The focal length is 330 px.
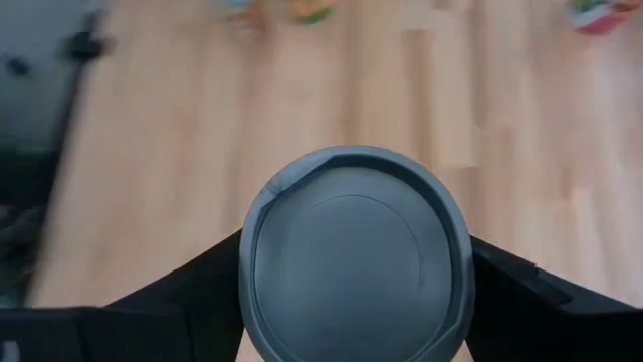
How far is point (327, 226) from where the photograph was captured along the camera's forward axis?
91 millimetres

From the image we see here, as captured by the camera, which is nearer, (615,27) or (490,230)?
(490,230)

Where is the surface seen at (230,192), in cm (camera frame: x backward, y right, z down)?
(-35.9, -9.7, 1.0)

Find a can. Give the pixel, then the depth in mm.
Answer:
[357,252], 90 mm

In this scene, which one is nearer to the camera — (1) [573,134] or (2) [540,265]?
(2) [540,265]

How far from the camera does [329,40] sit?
40.1 centimetres

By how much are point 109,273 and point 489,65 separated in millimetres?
486

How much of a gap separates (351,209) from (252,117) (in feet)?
1.029

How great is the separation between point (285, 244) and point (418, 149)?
300 millimetres

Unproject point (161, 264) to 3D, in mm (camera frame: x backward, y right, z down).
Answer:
(-342, -166, 86)

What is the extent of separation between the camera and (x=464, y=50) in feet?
1.273

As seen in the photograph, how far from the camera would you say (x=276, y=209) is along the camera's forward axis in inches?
3.61

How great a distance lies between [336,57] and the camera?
394mm

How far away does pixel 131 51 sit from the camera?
412 millimetres

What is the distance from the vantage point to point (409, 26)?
1.313 feet

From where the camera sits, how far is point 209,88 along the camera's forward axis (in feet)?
1.288

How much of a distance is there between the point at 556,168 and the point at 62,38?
2.029 ft
